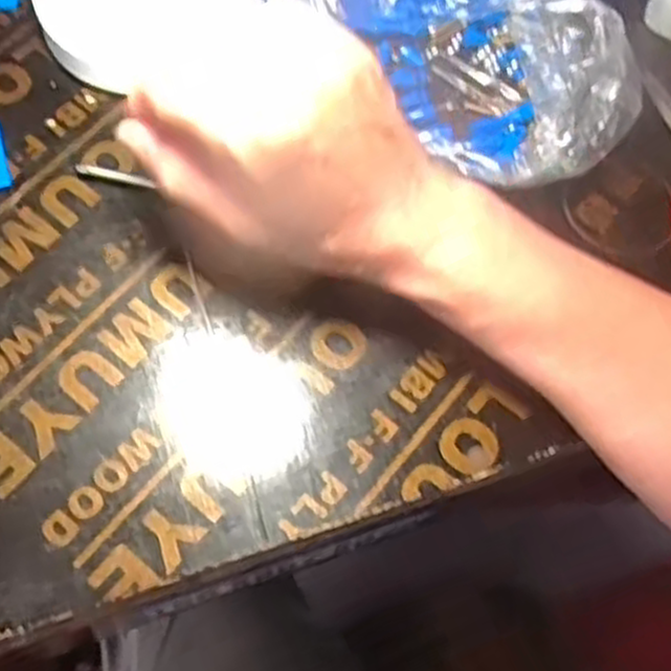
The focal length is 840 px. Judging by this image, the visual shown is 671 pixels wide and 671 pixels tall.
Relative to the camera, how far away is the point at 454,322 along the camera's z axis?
0.385m

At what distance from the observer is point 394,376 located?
422 millimetres

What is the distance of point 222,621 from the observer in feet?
1.912

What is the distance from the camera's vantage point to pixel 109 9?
47.4cm

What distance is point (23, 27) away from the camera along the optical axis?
0.492 m

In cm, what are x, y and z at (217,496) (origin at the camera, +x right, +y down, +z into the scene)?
(-5.5, 7.6, 39.1)

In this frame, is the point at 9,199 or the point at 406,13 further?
the point at 406,13

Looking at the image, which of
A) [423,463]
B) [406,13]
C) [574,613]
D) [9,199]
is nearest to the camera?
[423,463]

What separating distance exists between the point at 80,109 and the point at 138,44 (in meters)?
0.049

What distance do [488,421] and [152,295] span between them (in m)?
0.181

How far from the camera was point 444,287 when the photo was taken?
0.376 metres

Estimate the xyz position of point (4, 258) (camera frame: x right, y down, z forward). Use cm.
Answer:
(-17.2, -4.0, 43.2)

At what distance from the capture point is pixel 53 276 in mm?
430

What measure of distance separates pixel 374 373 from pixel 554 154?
15.4cm

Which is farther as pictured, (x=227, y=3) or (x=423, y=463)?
(x=227, y=3)

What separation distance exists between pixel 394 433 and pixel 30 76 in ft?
0.958

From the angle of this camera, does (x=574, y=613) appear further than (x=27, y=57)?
Yes

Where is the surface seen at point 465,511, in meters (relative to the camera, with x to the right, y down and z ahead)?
(0.120, 0.163, 0.783)

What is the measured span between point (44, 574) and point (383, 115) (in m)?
0.252

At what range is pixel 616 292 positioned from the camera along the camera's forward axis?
1.239 ft

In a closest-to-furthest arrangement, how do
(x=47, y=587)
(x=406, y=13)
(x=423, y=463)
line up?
(x=47, y=587) → (x=423, y=463) → (x=406, y=13)

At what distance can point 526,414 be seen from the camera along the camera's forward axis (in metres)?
0.417

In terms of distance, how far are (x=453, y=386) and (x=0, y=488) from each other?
0.223m
